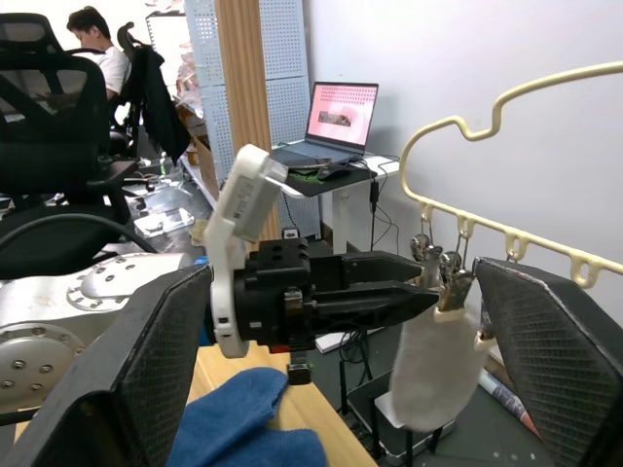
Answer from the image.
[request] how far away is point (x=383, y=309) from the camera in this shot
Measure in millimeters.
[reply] roughly 205 millimeters
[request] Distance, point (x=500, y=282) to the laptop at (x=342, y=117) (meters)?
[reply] roughly 1.424 meters
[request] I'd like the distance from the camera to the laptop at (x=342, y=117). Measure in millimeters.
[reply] roughly 1446 millimeters
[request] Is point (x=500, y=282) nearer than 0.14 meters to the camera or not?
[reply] yes
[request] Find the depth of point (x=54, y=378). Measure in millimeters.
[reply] roughly 207 millimeters
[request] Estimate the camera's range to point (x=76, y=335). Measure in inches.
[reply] roughly 8.0 inches
